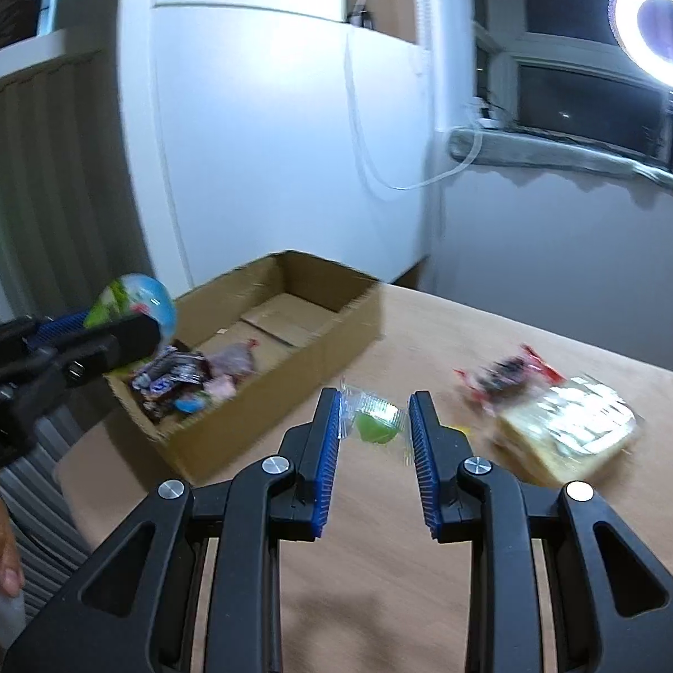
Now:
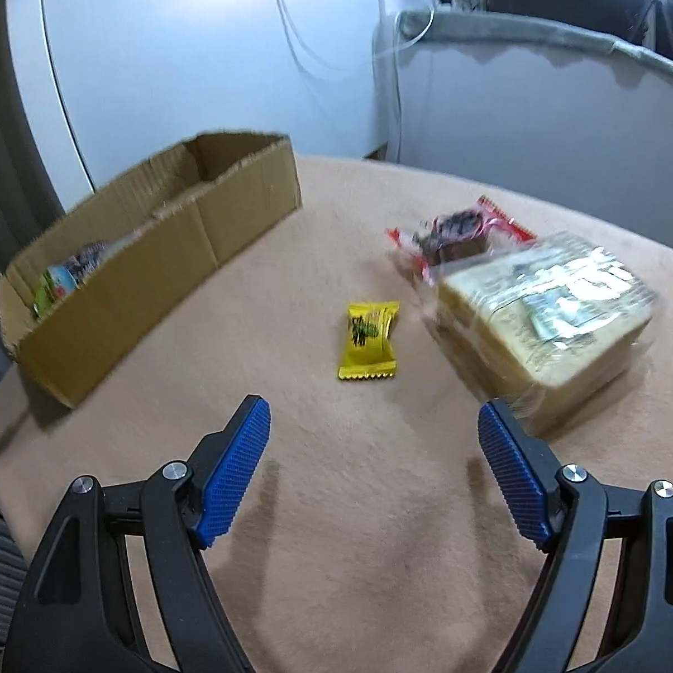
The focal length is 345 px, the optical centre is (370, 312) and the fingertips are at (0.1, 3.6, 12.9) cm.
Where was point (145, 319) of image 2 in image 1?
[263, 423]
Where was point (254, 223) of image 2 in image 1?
[350, 351]
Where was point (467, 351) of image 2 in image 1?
[515, 462]
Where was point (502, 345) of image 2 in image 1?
[538, 460]
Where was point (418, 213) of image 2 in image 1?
[475, 351]
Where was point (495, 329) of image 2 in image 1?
[534, 449]
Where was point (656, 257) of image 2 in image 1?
[651, 380]
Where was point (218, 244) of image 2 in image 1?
[325, 369]
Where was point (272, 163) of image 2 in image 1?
[371, 305]
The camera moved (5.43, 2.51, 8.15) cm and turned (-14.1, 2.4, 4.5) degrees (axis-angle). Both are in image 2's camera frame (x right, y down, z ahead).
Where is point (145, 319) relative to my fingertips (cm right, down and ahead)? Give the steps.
Match in image 1: (263, 423)
Lens distortion: too large to triangulate
Depth ≈ 18.6 cm
Right of the camera ≈ -14.3 cm
Down from the camera ≈ 0.4 cm
Offset = (right, down, depth) − fingertips = (-14.3, 0.4, 18.6) − (0.1, 3.6, 12.9) = (-14.4, -3.2, 5.7) cm
Between the fingers? no
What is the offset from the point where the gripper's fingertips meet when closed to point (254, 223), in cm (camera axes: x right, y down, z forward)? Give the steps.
Match in image 1: (350, 351)
Lens distortion: too large to triangulate
Depth ≈ 24.3 cm
Right of the camera ≈ -8.7 cm
Down from the camera ≈ -6.7 cm
Offset = (right, down, depth) − fingertips = (-8.7, -6.7, 24.3) − (0.1, 3.6, 12.9) = (-8.8, -10.3, 11.4) cm
Between the fingers? no
